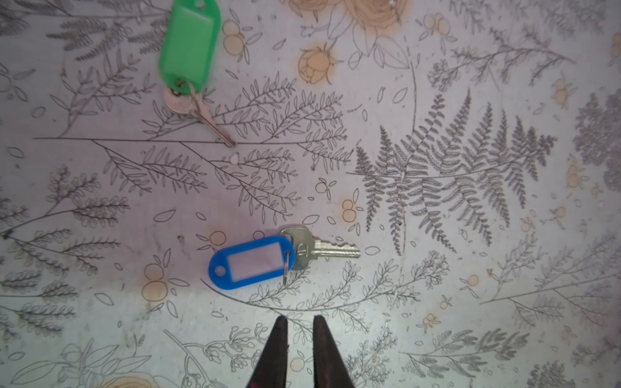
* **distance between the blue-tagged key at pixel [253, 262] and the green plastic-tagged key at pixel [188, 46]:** 11.0 centimetres
